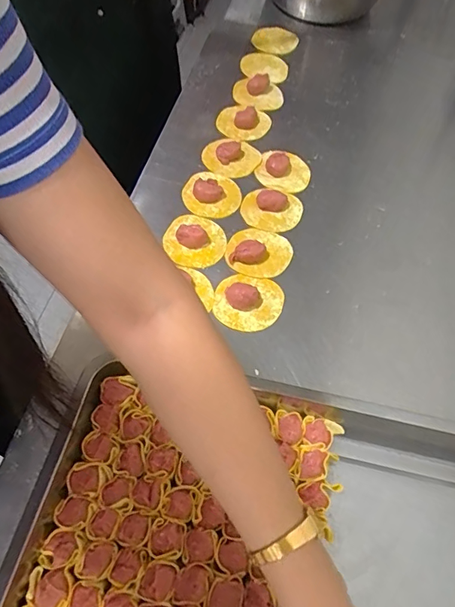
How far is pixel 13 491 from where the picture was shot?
0.44m

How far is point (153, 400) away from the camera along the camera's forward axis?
301 mm

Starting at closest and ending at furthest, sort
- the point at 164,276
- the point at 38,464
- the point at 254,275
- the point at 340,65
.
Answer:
1. the point at 164,276
2. the point at 38,464
3. the point at 254,275
4. the point at 340,65

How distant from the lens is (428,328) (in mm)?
565

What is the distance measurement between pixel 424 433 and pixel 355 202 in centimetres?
36.5

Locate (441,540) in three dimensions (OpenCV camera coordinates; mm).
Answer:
(205, 227, 437)

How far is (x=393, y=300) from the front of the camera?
588mm

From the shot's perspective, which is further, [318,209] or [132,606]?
[318,209]

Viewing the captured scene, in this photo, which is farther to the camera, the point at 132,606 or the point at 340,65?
the point at 340,65

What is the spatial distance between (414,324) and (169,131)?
1.535 feet

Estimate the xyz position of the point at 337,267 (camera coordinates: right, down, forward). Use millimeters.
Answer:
(145, -47, 601)

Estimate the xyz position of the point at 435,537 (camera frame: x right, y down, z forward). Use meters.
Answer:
(0.200, 0.224, 0.438)

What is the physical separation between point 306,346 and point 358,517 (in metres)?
0.18

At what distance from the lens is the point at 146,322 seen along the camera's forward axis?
11.06 inches

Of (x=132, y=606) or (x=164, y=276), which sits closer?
(x=164, y=276)

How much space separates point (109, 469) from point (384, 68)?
3.012ft

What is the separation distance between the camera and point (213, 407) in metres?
0.28

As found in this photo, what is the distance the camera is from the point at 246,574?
0.39 metres

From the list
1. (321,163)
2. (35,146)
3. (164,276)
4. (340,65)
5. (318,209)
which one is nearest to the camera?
(35,146)

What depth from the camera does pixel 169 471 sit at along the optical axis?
42.8 centimetres

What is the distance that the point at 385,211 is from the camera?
0.66m

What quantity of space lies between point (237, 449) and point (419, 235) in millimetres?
488

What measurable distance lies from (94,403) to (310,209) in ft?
1.32
